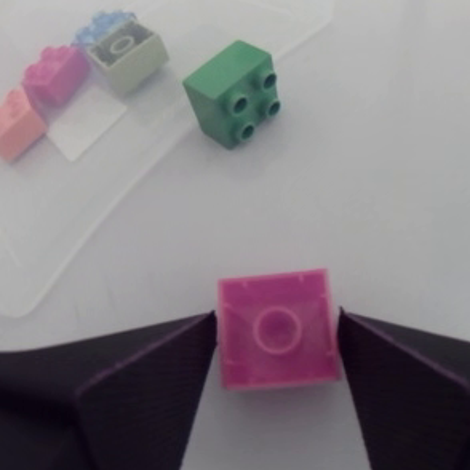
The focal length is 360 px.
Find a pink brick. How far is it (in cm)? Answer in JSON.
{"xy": [278, 307], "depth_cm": 9.4}
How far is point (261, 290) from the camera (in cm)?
9.8
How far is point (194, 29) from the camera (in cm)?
19.2
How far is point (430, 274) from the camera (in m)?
0.119
